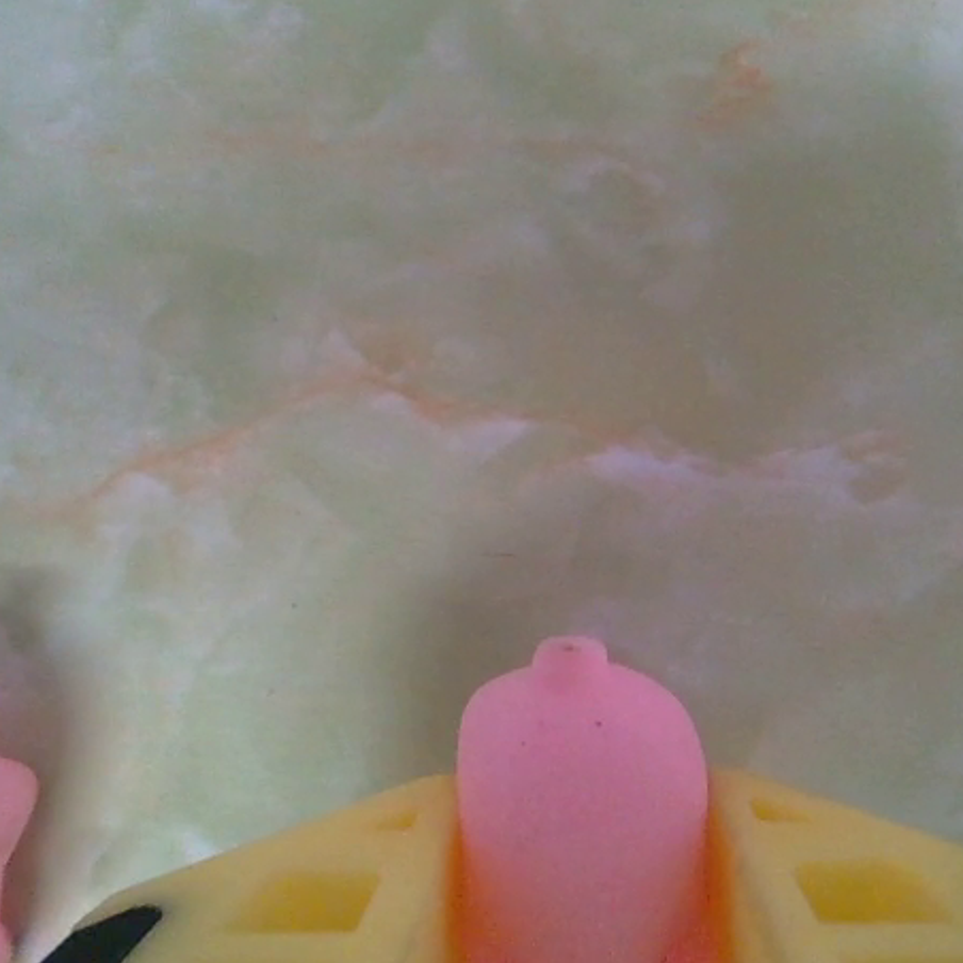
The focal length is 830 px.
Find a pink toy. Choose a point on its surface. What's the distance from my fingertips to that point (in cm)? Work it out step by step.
Where the fingertips would meet: pixel (586, 812), depth ≈ 9.3 cm
Pink toy: pixel (580, 763), depth ≈ 7.7 cm
Forward = object depth - fingertip depth = 7.7 - 9.3 = -1.6 cm
Right of the fingertips ≈ -0.1 cm
Down from the fingertips ≈ -1.1 cm
Straight-line distance = √(forward² + right² + down²) = √((-1.6)² + (-0.1)² + (-1.1)²) = 1.9 cm
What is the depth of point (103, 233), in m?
0.116
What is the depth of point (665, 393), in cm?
11.2
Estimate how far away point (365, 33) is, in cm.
12.1
